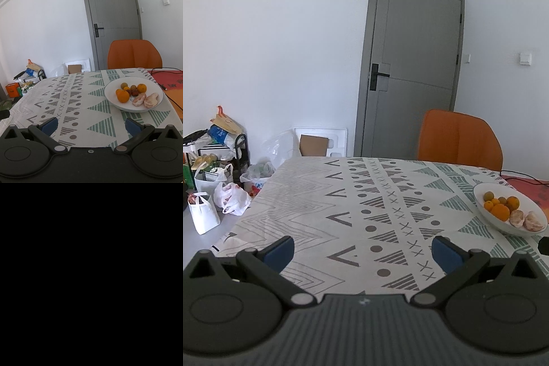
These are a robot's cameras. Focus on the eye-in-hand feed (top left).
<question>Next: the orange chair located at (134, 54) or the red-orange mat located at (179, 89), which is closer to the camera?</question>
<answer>red-orange mat</answer>
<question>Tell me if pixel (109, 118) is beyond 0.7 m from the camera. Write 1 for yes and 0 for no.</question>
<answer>0</answer>
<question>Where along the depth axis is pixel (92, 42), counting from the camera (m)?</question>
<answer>1.605</answer>
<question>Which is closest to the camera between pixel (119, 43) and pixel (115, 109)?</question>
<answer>pixel (115, 109)</answer>
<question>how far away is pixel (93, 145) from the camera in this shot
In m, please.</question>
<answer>0.225</answer>
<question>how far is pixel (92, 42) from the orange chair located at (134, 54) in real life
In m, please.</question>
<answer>1.013</answer>
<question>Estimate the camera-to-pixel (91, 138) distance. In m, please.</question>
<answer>0.243</answer>
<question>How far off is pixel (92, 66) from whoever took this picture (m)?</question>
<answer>1.838</answer>
